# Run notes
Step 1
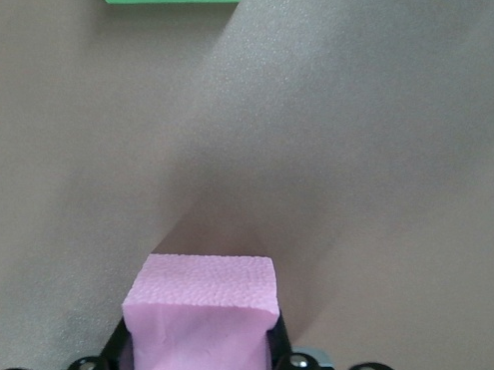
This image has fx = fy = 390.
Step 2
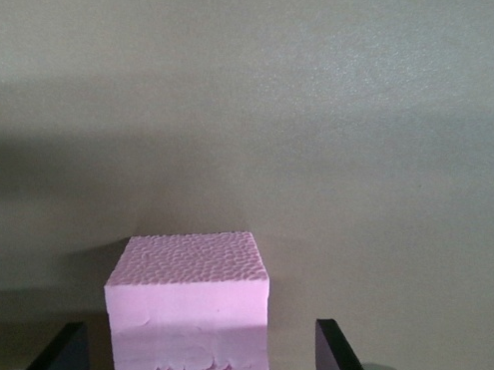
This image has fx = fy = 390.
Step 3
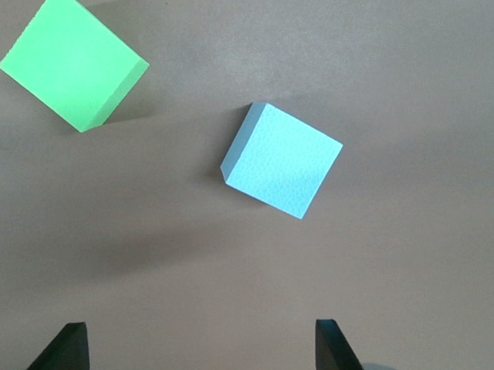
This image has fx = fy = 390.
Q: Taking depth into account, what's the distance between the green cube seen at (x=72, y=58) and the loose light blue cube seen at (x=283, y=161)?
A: 14.6 centimeters
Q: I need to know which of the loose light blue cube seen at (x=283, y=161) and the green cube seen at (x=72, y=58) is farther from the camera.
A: The loose light blue cube
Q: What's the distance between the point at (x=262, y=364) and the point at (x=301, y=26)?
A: 30.0 centimeters
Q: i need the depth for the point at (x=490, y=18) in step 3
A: 31.9 centimeters
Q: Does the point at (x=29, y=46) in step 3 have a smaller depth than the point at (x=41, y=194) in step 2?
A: Nope
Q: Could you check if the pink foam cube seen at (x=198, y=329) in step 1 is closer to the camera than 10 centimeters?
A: Nope
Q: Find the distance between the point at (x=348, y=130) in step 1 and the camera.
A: 18.8 centimeters
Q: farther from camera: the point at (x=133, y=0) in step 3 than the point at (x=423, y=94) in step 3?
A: Nope
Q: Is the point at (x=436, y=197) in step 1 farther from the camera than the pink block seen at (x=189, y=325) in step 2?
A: Yep
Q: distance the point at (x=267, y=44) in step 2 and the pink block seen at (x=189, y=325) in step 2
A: 12.9 centimeters
